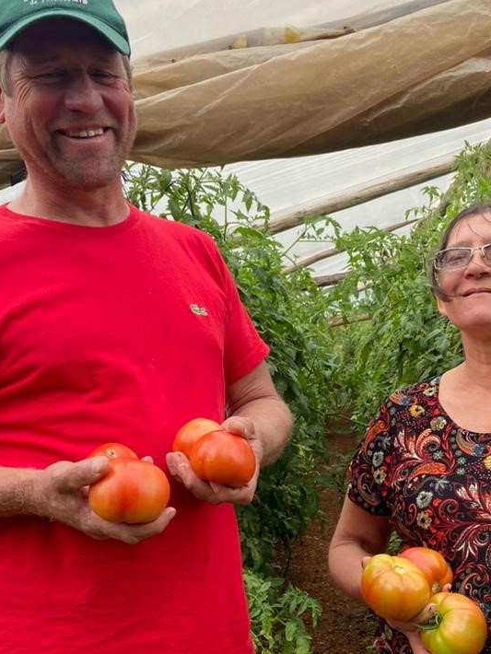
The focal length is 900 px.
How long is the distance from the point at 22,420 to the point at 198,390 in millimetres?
318

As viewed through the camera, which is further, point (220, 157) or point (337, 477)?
point (337, 477)

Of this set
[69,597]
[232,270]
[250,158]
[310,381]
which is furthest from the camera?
[310,381]

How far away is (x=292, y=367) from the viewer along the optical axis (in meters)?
3.39

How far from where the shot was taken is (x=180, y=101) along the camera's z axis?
198cm

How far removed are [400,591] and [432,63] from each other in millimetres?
1093

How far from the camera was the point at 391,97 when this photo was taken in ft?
6.39

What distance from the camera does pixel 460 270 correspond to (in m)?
1.74

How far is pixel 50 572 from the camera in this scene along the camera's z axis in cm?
146

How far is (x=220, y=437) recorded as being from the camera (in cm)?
152

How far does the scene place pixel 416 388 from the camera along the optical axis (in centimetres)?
182

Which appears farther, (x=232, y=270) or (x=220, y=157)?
(x=232, y=270)

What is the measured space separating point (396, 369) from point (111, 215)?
6.80 ft

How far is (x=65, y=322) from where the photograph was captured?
60.5 inches

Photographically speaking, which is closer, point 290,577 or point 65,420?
point 65,420

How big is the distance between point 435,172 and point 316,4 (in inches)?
166

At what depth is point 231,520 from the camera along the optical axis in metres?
1.72

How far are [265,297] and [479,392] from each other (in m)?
1.69

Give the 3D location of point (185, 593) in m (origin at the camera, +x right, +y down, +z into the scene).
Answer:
(-0.10, 0.46, 1.53)

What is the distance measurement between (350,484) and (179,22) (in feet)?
3.50

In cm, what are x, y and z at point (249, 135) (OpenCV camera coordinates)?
(1, -41, 200)

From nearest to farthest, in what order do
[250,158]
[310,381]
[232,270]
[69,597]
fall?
[69,597] → [250,158] → [232,270] → [310,381]

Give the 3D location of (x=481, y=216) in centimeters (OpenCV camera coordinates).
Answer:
(47, -22, 180)
